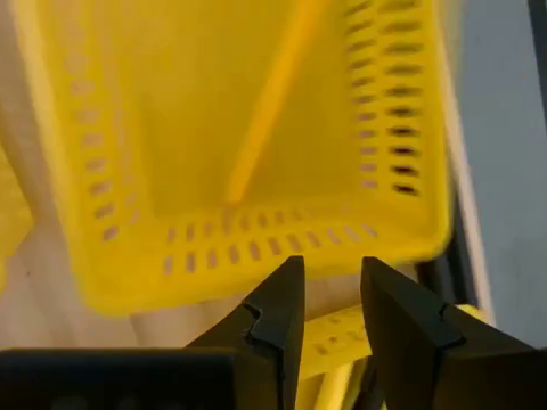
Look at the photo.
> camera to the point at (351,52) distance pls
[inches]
6.2 in
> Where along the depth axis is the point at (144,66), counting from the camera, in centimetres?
14.8 cm
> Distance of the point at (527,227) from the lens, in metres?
1.160 m
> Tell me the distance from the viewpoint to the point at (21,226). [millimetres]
129 mm
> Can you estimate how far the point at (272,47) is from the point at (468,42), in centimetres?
115.8 cm
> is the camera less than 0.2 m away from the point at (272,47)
yep
